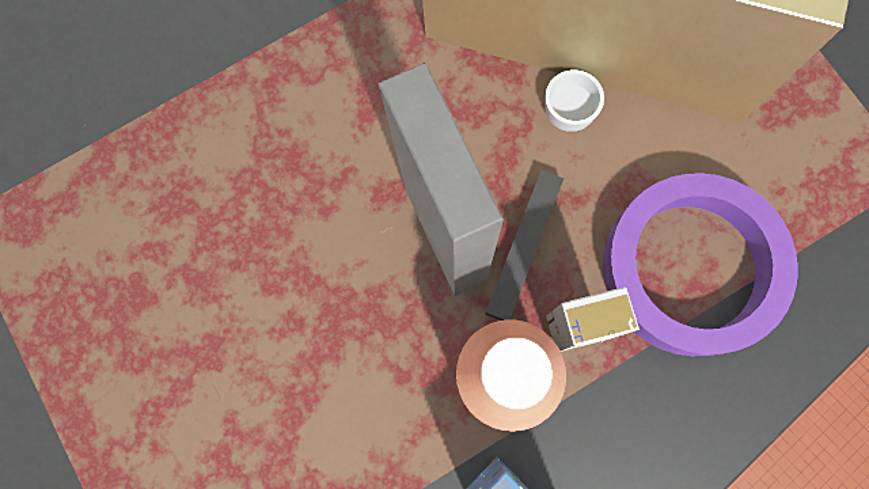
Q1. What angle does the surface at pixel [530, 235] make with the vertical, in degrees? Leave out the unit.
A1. 90

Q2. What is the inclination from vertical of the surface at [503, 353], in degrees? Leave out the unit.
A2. 90

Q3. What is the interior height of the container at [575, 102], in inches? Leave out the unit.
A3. 0.5

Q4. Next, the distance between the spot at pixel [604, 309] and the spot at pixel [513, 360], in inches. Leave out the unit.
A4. 2.3

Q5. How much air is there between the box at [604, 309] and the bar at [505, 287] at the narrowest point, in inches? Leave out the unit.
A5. 0.7

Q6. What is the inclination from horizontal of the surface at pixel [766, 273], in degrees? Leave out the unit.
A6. 89

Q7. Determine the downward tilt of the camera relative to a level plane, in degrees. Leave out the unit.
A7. 78

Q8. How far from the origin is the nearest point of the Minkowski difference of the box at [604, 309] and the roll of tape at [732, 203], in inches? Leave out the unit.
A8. 0.4

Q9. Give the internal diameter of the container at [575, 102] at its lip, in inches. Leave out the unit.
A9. 1.2

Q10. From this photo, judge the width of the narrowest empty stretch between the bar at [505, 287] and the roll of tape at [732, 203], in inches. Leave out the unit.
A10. 1.5

